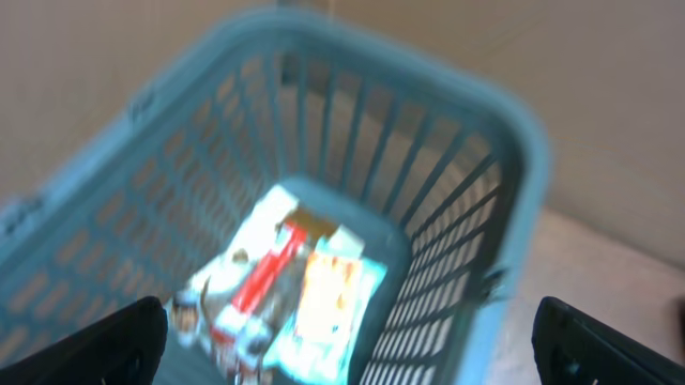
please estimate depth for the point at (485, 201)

308 mm or so.

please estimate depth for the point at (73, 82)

321 mm or so.

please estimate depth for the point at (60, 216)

231 mm or so.

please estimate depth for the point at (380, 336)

414 mm or so.

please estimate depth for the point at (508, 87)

451 mm or so.

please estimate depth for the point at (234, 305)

406 mm or so.

